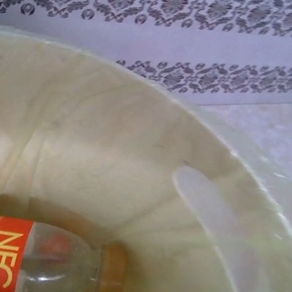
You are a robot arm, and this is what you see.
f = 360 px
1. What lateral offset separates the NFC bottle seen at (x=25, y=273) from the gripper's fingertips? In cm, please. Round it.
8 cm to the left.
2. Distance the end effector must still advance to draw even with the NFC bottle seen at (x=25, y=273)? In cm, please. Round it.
10 cm.
